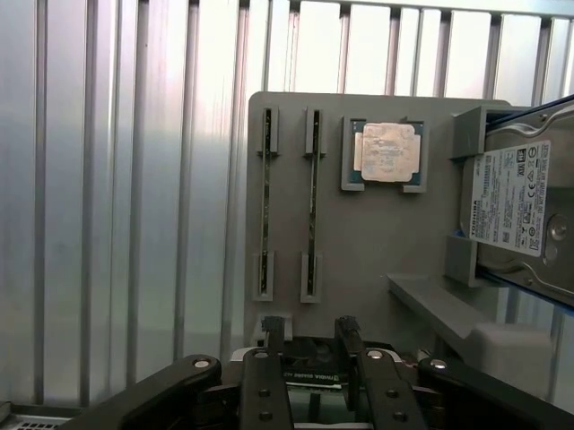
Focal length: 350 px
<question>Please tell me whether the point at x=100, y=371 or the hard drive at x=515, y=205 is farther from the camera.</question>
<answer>point at x=100, y=371</answer>
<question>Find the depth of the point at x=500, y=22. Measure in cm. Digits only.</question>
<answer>27.8</answer>
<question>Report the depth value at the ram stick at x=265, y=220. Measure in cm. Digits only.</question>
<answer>27.3</answer>
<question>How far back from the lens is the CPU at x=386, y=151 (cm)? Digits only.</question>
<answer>26.3</answer>
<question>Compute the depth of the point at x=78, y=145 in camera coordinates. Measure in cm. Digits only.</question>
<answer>28.3</answer>
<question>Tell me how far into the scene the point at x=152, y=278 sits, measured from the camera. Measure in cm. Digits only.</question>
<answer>29.1</answer>
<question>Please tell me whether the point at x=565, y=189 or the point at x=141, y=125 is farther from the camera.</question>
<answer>point at x=141, y=125</answer>
